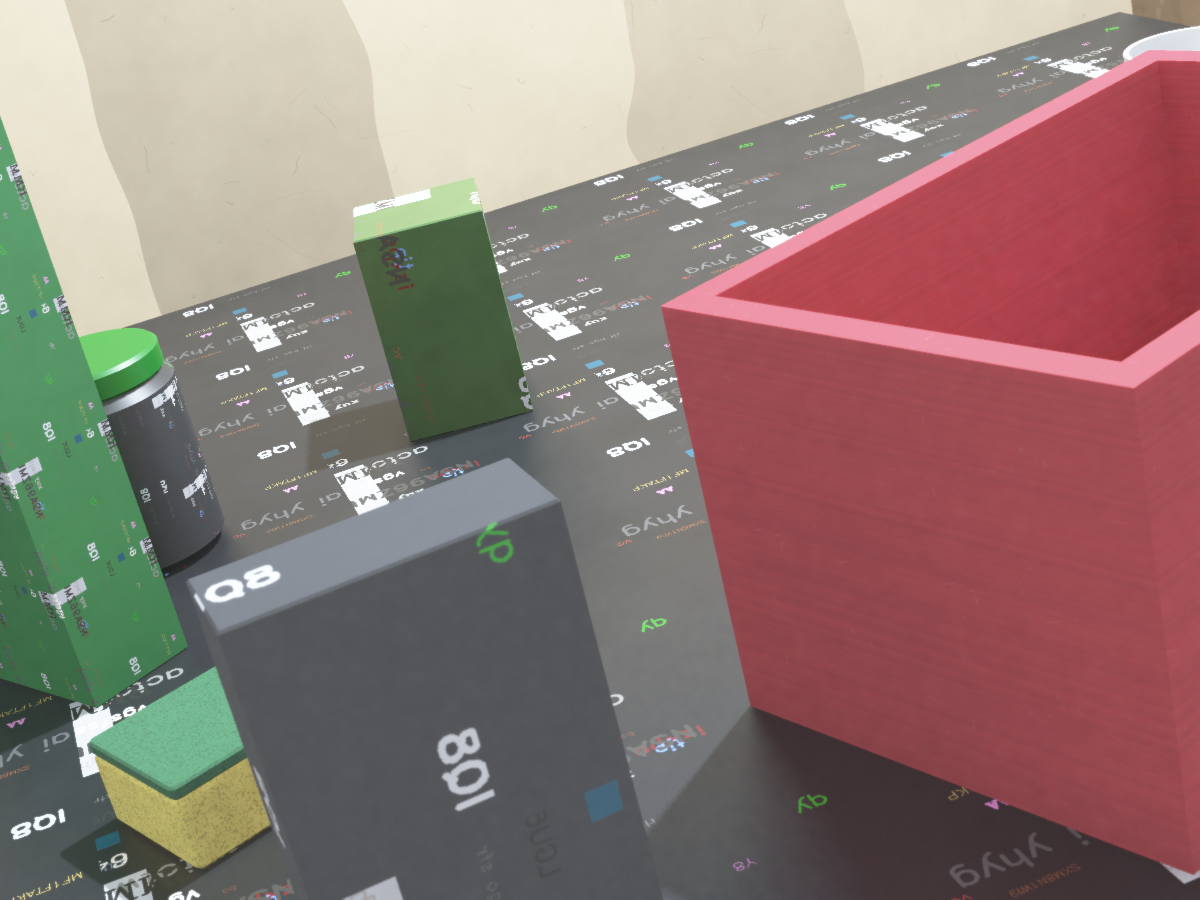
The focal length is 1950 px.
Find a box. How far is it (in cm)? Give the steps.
Location: (440, 309)
Edge pixels: (409, 193), (469, 426)
Apparent size = √((469 − 409)² + (426 − 193)²) = 241 px
Real size ≈ 13.6 cm
Distance from the camera = focal length × real size / apparent size = 1950 × 13.6 / 241 = 110.0 cm
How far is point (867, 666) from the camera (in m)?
0.698
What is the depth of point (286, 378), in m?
1.242
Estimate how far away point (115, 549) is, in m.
0.886
